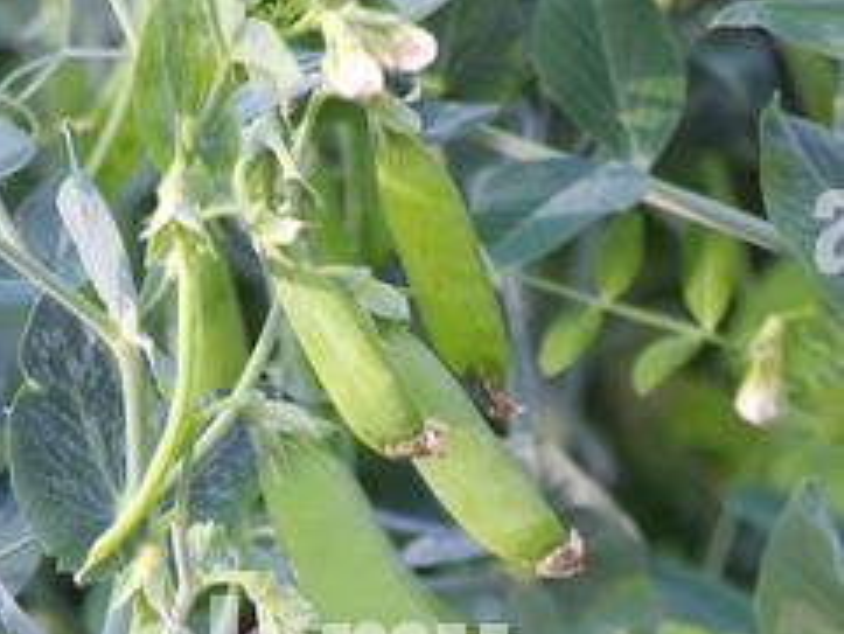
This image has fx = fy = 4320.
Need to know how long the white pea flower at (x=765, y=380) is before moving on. about 0.8 in
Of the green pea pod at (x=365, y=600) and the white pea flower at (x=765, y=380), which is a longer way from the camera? the white pea flower
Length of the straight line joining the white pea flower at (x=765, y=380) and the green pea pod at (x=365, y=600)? about 6.0 in
